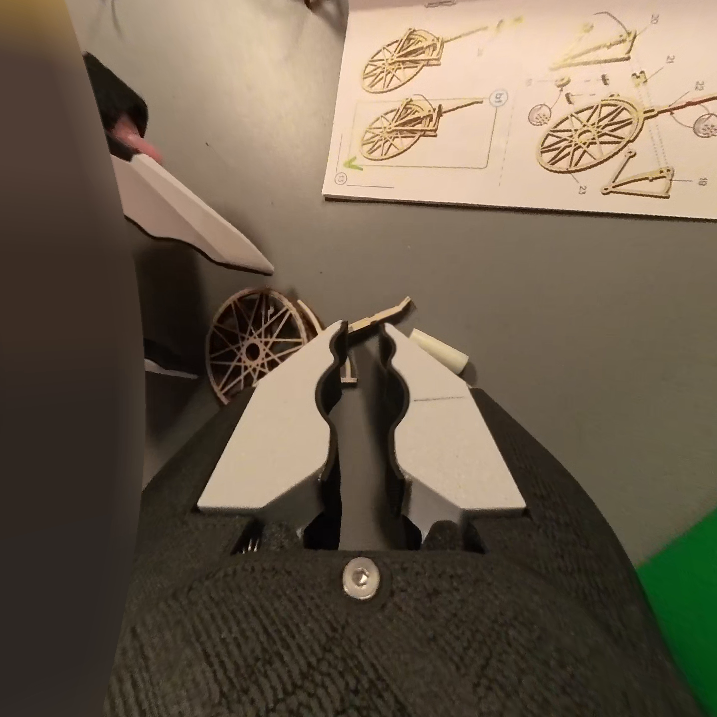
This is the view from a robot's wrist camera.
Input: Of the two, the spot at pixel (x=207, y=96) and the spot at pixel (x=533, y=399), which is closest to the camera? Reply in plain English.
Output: In the comparison between the spot at pixel (x=207, y=96) and the spot at pixel (x=533, y=399), the closer to the camera is the spot at pixel (x=533, y=399).
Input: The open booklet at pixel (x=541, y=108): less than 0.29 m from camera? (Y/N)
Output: Y.
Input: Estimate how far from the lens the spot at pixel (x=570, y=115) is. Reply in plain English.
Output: The range from the camera to the spot at pixel (x=570, y=115) is 0.131 m.
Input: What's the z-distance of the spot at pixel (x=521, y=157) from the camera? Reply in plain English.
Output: The camera is separated from the spot at pixel (x=521, y=157) by 0.136 m.
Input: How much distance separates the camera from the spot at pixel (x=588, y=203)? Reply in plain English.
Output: The estimated depth of the spot at pixel (x=588, y=203) from the camera is 0.131 m.
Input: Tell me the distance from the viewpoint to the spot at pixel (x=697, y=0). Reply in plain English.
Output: In camera coordinates, the spot at pixel (x=697, y=0) has a depth of 0.118 m.
